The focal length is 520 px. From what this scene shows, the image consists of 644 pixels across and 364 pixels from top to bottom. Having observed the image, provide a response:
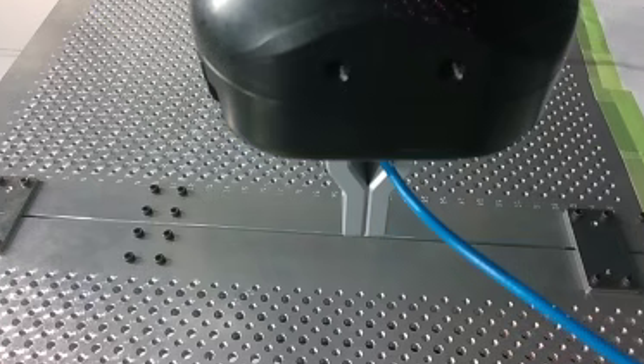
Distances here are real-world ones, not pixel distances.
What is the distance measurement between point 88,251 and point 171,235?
8.1 centimetres

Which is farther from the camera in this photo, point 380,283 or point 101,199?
point 101,199

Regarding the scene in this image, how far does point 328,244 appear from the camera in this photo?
534 mm

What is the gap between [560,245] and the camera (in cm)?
53.6

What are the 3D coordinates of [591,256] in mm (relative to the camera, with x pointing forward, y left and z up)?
(522, -269, -74)

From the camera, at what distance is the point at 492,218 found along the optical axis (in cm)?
55.8

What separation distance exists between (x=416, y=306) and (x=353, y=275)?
6.8cm

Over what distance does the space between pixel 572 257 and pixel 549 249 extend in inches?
0.88

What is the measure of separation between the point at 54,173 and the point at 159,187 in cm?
12.3

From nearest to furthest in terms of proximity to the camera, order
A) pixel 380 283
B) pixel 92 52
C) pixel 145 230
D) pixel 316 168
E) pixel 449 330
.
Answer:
pixel 449 330
pixel 380 283
pixel 145 230
pixel 316 168
pixel 92 52

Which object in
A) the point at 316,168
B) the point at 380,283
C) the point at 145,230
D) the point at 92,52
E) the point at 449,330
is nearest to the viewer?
the point at 449,330

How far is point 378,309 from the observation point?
19.06 inches

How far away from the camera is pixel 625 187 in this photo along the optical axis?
59.0cm

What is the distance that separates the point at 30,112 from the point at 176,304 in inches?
13.84

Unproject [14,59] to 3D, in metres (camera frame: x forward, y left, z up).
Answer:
(0.740, 0.426, 0.170)

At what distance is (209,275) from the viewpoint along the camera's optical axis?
507 mm

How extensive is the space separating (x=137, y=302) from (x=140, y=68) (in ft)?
1.207

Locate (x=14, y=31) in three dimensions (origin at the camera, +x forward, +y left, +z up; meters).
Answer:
(0.787, 0.452, 0.221)

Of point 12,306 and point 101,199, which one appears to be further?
point 101,199

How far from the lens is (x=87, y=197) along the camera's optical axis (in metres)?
0.571

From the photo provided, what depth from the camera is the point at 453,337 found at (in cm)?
46.7

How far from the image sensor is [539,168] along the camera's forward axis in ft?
1.996

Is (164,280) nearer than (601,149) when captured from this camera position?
Yes
